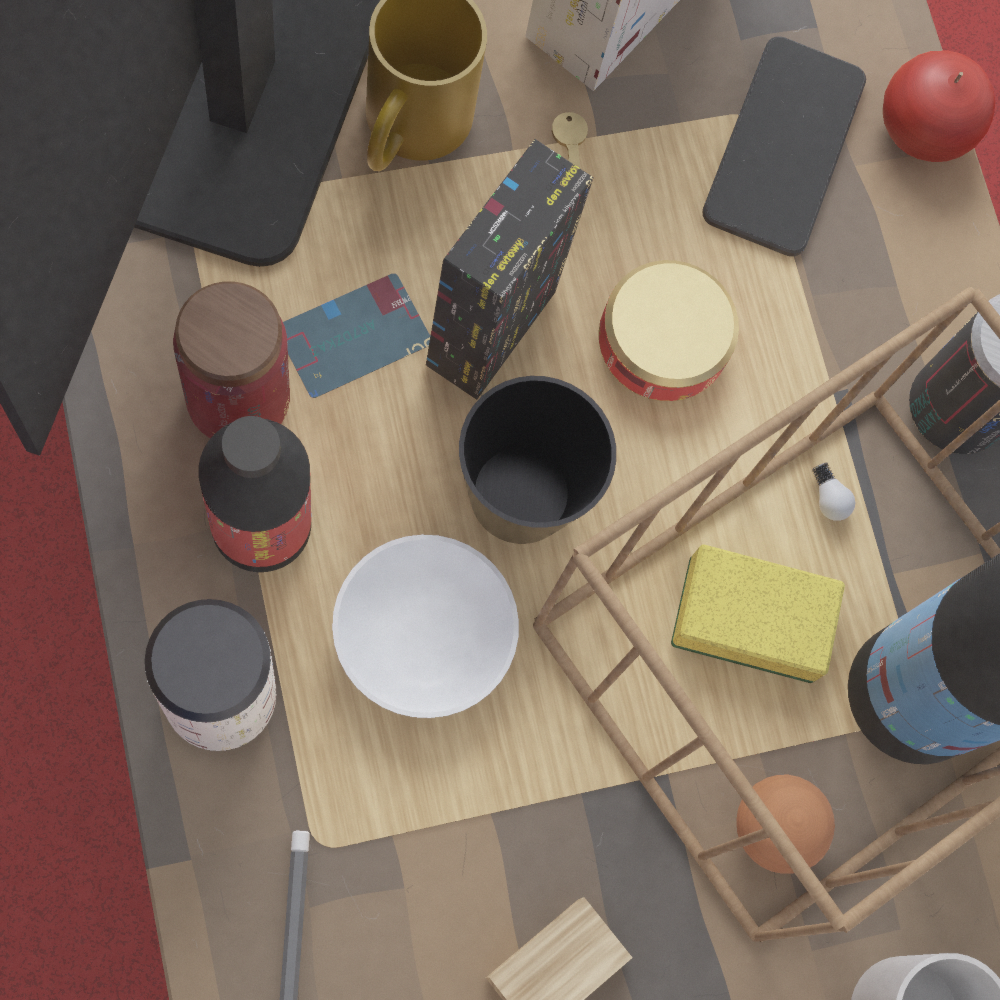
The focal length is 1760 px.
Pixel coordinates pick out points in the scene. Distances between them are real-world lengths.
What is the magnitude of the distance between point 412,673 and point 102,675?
36.74 inches

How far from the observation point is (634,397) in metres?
1.118

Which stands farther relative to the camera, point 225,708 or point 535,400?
point 535,400

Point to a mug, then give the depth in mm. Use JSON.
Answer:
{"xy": [423, 55], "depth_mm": 1152}

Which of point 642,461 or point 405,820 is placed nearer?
point 405,820

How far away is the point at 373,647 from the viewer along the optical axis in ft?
3.455

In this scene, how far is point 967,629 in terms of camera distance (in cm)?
87.9

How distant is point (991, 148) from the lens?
2.182 m

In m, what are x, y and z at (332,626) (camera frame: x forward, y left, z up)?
(1.060, 0.101, -0.076)

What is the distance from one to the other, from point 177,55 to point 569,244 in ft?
0.825

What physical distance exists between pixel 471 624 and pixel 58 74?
1.372 ft

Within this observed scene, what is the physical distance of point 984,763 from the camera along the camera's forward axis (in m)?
1.067

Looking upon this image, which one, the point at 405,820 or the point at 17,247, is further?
the point at 405,820

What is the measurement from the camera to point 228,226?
3.648ft

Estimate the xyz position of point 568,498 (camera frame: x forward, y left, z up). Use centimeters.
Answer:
(108.9, -4.2, 0.1)

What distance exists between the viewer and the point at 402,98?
1.065 metres

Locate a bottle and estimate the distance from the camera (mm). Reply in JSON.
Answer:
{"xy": [257, 493], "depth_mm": 938}

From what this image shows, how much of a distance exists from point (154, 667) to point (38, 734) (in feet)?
3.342

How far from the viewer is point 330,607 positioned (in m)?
1.063
